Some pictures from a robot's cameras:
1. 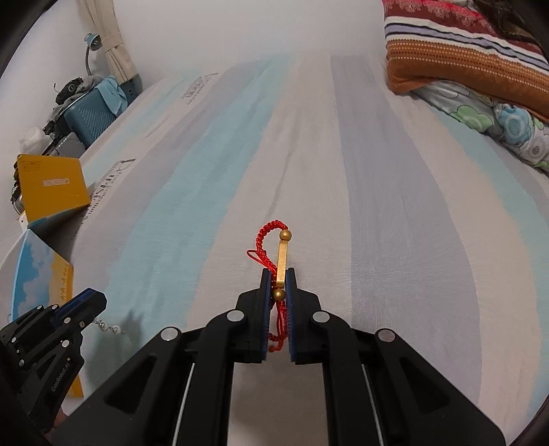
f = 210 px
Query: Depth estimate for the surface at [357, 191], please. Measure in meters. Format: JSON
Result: {"value_m": 0.252}
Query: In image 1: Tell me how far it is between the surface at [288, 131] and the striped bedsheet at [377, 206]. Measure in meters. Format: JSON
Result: {"value_m": 0.228}
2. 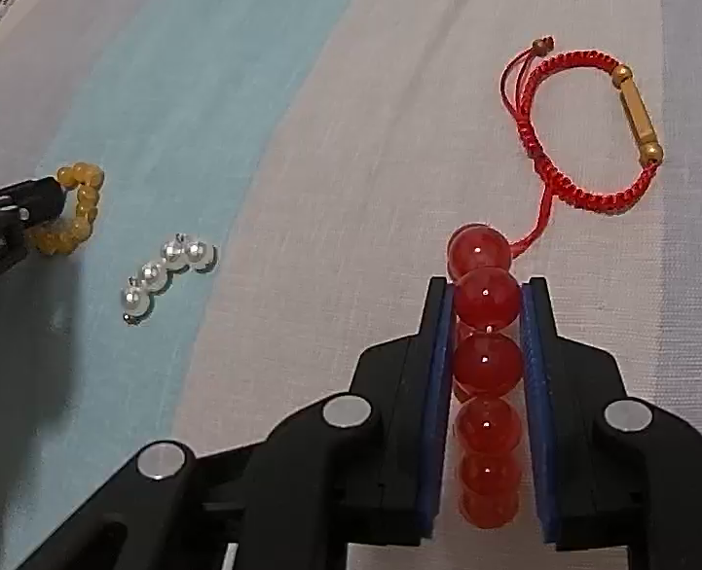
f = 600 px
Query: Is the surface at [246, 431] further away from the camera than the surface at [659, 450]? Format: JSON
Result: {"value": true}
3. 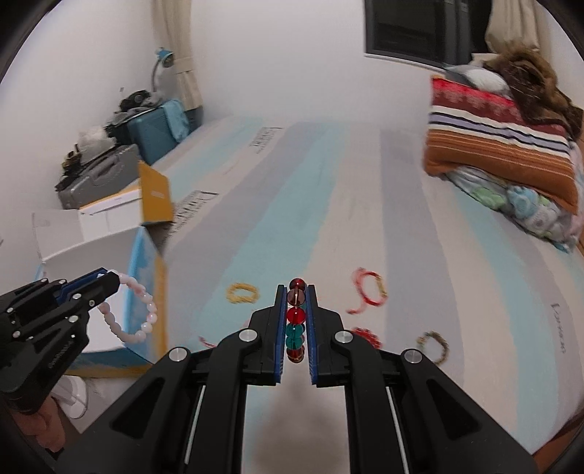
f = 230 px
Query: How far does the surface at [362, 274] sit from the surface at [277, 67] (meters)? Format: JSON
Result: {"value_m": 1.109}
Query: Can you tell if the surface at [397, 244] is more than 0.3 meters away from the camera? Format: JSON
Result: {"value": true}
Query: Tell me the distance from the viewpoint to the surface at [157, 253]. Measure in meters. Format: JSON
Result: {"value_m": 0.374}
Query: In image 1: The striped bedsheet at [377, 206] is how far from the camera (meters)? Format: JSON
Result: {"value_m": 0.233}
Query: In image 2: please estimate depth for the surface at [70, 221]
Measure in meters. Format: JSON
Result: {"value_m": 0.253}
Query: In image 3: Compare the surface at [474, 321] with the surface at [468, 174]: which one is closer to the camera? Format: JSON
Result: {"value": "surface at [474, 321]"}
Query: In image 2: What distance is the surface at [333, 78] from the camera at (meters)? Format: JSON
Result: {"value_m": 0.243}
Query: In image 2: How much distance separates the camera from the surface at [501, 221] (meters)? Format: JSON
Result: {"value_m": 0.188}
